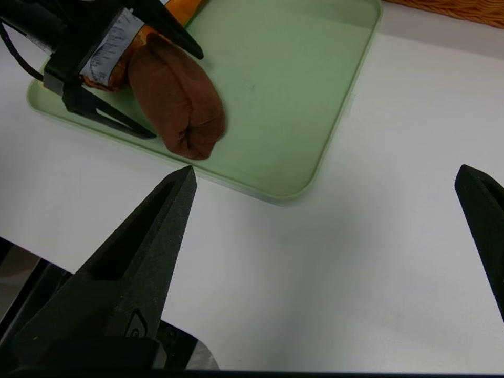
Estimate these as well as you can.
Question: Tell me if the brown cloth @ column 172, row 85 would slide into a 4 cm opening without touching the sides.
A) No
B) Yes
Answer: A) No

